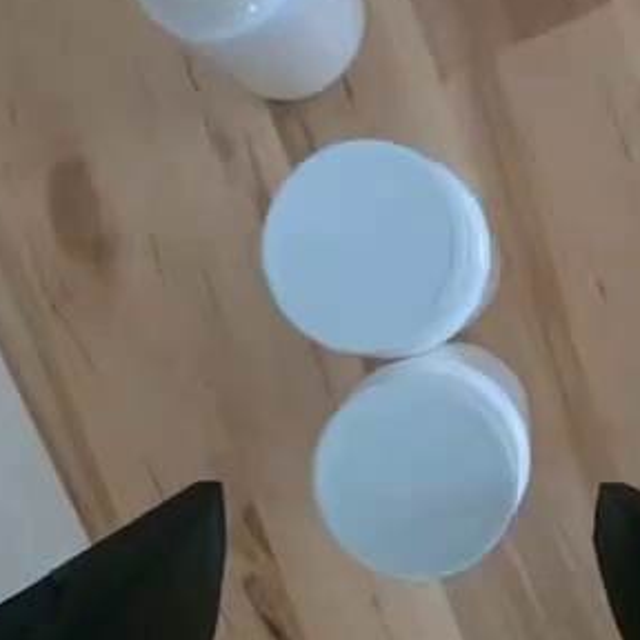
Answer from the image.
Prompt: Is the white pill bottle seen at (278, 32)'s center x pixel coordinate less than the white cap seen at (376, 254)'s?
Response: Yes.

Prompt: Tap the white pill bottle seen at (278, 32) on its side farthest from the white cap seen at (376, 254). Does it scoot right or left as the camera sees it?
Response: Right.

